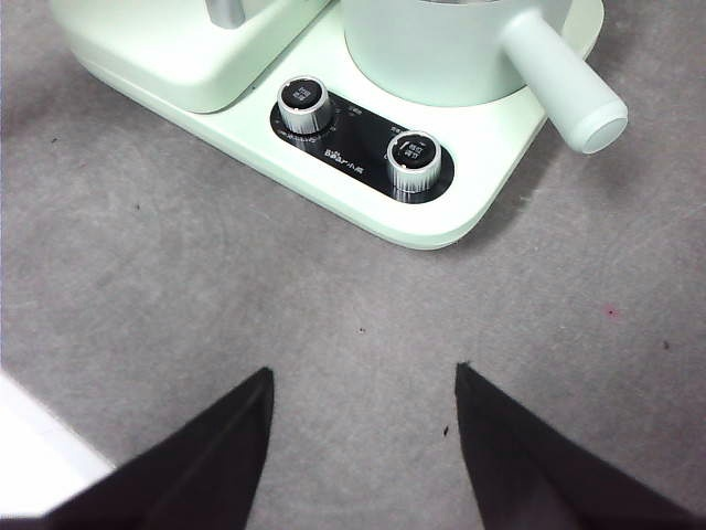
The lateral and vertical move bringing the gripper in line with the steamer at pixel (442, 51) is 1.9in to the right and 3.2in up.
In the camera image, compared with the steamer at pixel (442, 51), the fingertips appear lower.
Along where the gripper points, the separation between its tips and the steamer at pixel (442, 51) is 8.5in.
